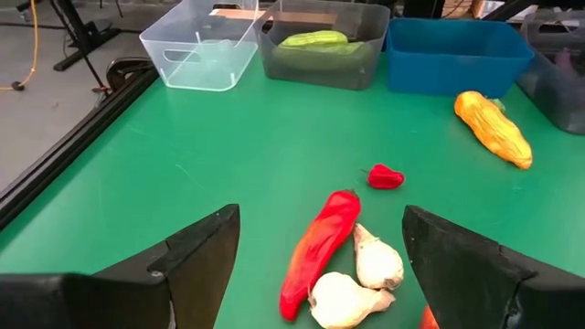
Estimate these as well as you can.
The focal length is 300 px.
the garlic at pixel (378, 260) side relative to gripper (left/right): Right.
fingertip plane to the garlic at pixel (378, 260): 99 millimeters.
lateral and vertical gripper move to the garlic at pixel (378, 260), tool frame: Right by 56 millimeters; down by 95 millimeters.
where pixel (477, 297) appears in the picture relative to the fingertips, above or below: Below.
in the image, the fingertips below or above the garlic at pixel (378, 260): Above.
